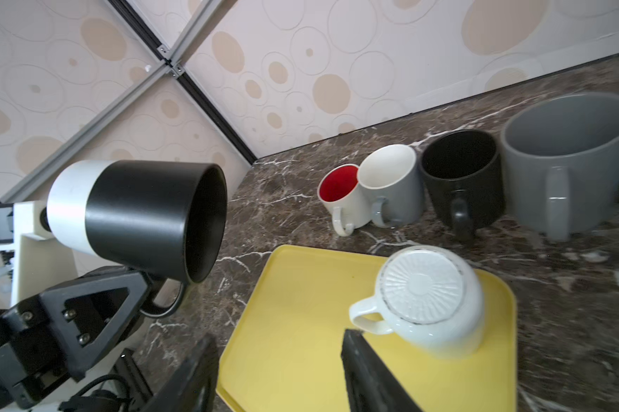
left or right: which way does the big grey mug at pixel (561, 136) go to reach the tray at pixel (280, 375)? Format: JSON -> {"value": "left"}
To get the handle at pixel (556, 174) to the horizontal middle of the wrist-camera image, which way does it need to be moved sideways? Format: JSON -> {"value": "left"}
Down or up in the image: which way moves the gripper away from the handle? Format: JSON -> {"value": "down"}
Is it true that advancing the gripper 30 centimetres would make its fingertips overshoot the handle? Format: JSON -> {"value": true}
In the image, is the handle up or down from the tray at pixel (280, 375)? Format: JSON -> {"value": "up"}
